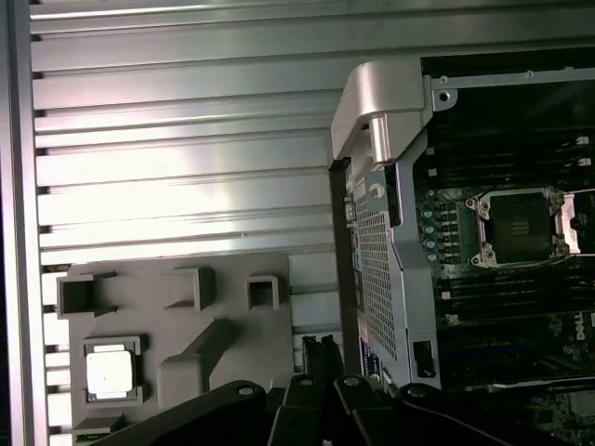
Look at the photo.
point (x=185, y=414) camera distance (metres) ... 0.092
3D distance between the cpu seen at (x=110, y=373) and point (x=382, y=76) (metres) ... 0.341
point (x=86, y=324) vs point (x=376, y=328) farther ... point (x=86, y=324)
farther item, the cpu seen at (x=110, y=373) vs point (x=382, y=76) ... cpu seen at (x=110, y=373)
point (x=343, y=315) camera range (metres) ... 0.351
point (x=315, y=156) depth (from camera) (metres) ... 0.374
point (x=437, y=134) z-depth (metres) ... 0.339
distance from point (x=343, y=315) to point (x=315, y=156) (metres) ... 0.160
